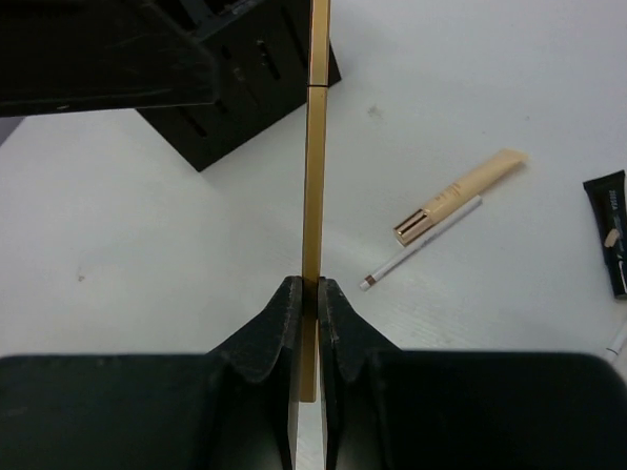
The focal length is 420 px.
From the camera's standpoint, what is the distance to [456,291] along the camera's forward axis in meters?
0.327

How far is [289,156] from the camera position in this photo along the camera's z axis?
0.426 m

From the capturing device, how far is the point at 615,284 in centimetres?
28.9

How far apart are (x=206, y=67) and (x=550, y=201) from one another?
0.316 meters

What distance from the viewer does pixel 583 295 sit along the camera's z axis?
0.986 ft

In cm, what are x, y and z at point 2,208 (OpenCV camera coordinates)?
(-39.9, -3.4, 52.2)

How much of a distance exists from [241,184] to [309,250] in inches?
11.93

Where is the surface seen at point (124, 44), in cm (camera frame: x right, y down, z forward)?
(-4.6, -4.6, 9.8)

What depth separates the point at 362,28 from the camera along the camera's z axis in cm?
46.9

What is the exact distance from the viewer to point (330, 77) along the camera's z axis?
43.6 cm

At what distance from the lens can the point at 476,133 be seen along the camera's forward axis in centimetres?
37.7

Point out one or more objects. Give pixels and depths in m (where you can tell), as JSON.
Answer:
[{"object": "slim gold pencil", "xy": [316, 167], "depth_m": 0.136}, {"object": "black mesh box", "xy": [250, 73]}]

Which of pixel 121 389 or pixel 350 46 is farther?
pixel 350 46

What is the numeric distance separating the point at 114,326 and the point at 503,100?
0.431 m

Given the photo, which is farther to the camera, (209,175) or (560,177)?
(209,175)

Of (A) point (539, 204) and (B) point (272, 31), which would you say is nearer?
(A) point (539, 204)

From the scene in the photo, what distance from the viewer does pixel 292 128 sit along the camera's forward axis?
1.442ft

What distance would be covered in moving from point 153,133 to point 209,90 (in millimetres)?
431
